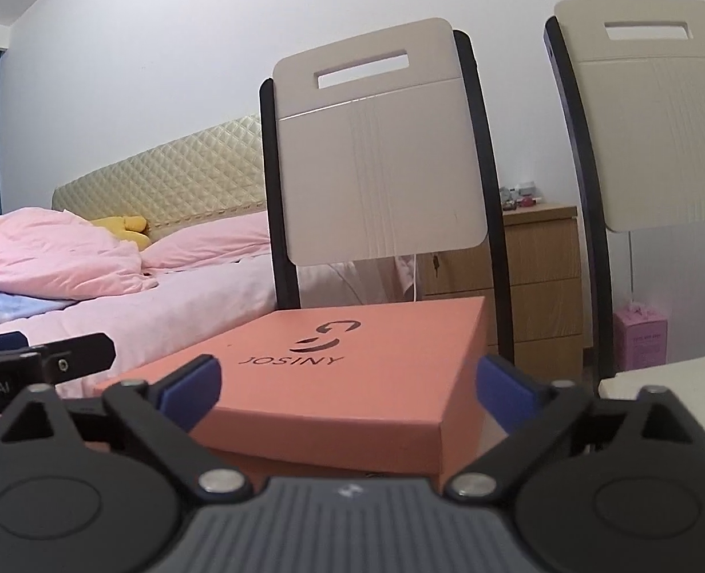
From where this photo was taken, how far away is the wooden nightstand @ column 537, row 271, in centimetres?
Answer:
About 94.1 centimeters
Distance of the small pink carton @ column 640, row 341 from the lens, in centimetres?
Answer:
About 97.3 centimeters
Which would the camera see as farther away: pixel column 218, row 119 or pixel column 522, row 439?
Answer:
Pixel column 218, row 119
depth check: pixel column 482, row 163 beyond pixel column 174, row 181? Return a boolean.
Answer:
False
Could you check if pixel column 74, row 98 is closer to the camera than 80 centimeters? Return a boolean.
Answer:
False
